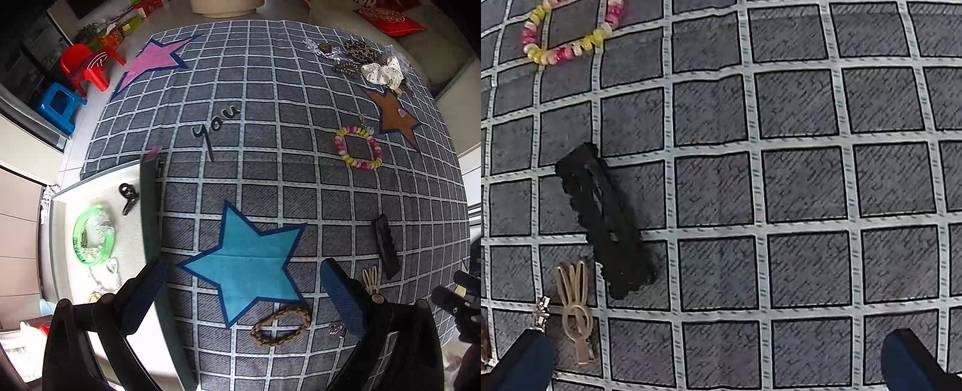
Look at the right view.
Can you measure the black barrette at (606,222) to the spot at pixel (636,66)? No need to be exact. 3 inches
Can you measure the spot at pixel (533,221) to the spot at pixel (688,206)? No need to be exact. 4 inches
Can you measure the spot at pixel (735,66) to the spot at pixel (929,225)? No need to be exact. 5 inches
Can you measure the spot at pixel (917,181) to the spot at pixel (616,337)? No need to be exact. 7 inches
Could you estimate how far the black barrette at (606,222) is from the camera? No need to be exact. 7 inches
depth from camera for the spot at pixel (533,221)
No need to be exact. 8 inches
